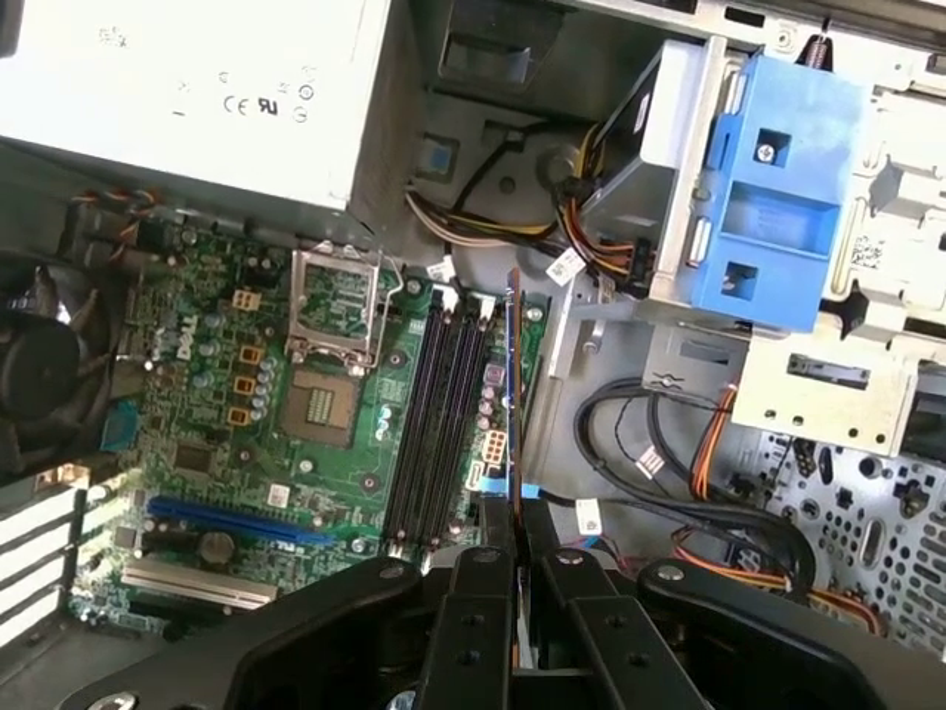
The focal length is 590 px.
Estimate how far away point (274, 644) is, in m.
0.09
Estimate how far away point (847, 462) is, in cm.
28.2
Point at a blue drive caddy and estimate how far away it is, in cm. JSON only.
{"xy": [784, 191], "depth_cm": 18.6}
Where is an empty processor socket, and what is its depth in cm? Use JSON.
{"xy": [336, 388], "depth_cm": 33.9}
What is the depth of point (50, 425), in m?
0.26
